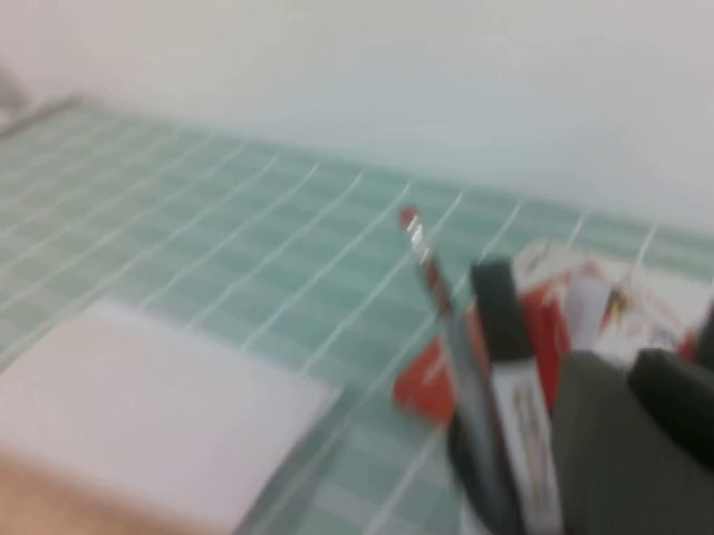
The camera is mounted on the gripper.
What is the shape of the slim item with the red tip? It is long, thin and straight, like a stick.
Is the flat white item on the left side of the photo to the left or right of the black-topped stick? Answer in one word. Left
Tell me the distance from the viewpoint to the pen at pixel (441,302). Use inches. Leave out the unit. 10.3
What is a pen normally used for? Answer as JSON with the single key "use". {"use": "writing or drawing"}
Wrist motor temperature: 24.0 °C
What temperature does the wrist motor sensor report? 24.0 °C
